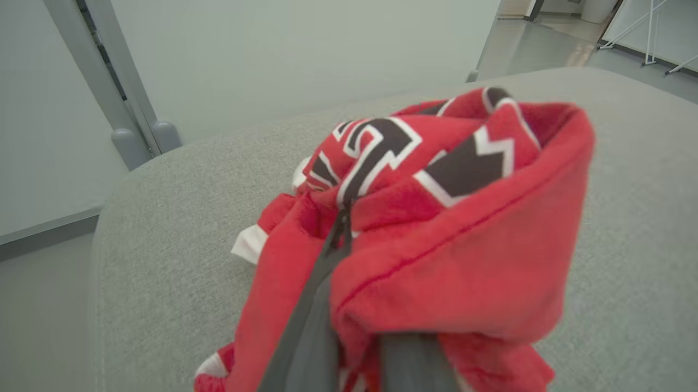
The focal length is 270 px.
In this image, the depth of the seat at (179, 218) is roughly 0.214 metres.
Between the surface at (148, 347) and the surface at (152, 46), the object deeper in the scene is the surface at (152, 46).
The z-distance from the camera to the surface at (248, 30) is 0.504 metres.
Between the surface at (374, 41) and the surface at (380, 89), the lens is nearest to the surface at (374, 41).
Measured from the camera, the surface at (415, 148) is 0.083 metres away.
The distance from the camera to the surface at (359, 166) comes out to 0.087 metres.
